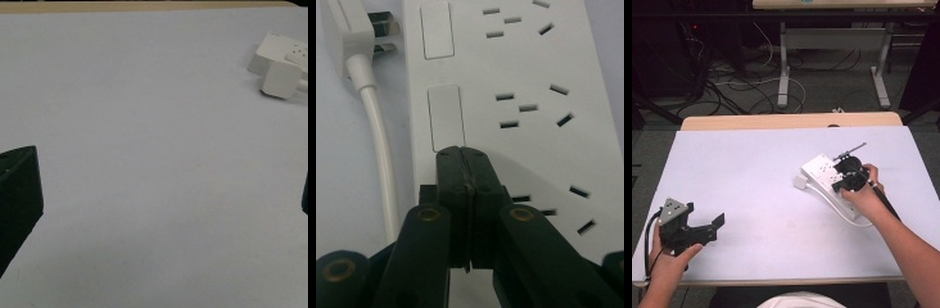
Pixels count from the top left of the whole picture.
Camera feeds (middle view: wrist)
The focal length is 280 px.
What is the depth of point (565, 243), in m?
0.060
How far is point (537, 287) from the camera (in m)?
0.052
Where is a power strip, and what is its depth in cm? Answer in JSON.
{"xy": [521, 96], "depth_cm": 12.0}
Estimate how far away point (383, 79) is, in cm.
15.7
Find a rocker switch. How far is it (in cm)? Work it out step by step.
Position in the image: (446, 118)
Endpoints: (431, 119), (461, 116)
Apparent size = √((461 − 431)² + (119 − 116)²) = 30 px
Physical size ≈ 1.3 cm
Distance = focal length × physical size / apparent size = 280 × 1.3 / 30 = 12.1 cm
